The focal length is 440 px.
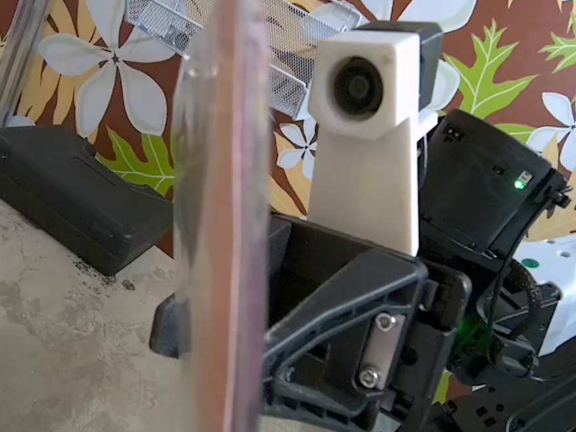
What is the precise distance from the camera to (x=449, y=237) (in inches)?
9.38

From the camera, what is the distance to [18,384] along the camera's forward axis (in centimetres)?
32.7

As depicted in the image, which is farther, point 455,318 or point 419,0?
point 419,0

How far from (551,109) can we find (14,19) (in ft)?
2.63

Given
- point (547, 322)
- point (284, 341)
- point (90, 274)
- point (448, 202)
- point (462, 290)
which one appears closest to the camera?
point (284, 341)

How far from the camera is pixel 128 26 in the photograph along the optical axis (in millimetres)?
701

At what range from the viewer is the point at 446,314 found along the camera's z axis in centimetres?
18.0

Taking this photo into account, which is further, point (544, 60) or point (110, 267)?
point (544, 60)

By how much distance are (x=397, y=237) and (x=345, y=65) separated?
0.07 metres

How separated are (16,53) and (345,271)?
30.71 inches

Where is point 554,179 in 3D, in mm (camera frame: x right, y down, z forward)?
(126, -15, 234)

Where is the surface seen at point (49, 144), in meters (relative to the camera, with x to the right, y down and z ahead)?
(-0.334, -0.092, 0.580)

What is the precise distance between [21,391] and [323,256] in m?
0.30

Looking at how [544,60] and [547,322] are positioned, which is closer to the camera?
[547,322]

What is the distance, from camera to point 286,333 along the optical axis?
5.02 inches

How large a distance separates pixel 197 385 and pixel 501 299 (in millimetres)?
244

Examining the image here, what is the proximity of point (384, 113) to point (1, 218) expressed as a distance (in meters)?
0.50

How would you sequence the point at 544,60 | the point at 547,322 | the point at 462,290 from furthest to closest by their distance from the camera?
the point at 544,60, the point at 547,322, the point at 462,290

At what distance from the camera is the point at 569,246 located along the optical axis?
31.4 centimetres

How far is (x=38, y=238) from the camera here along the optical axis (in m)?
0.50

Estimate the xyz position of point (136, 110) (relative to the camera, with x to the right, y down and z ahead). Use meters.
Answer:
(-0.256, -0.162, 0.721)

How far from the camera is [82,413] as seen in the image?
346 mm

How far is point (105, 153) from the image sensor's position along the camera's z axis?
0.75 meters
